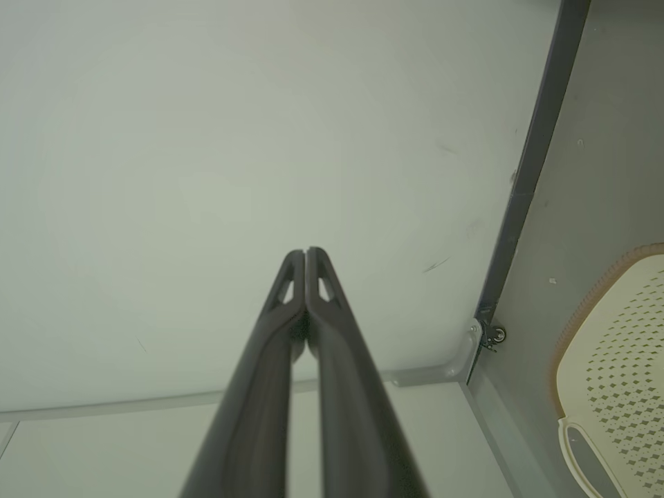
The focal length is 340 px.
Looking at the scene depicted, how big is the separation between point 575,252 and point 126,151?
28.95 inches

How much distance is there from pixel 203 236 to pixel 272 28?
356 millimetres

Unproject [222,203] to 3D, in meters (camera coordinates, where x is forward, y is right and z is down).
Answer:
(0.581, -0.190, -0.081)

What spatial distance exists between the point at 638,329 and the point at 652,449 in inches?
5.80

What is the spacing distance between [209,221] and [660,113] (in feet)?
2.102

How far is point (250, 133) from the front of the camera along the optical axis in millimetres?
521

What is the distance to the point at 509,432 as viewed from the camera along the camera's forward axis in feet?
2.636

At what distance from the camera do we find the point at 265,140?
20.93 inches

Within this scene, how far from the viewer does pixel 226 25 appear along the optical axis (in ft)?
1.415

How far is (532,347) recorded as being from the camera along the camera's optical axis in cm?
73.4

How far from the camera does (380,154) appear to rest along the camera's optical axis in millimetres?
579

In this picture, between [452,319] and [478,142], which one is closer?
[478,142]

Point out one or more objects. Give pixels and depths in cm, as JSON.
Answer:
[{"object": "basket", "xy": [642, 359], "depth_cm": 45.7}]

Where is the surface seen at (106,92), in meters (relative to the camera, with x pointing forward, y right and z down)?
(0.447, -0.318, -0.224)

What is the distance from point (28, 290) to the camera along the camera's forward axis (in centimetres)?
60.4

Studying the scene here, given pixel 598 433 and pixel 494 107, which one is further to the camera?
pixel 494 107

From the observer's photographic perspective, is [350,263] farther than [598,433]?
Yes

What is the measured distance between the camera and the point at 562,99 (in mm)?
572
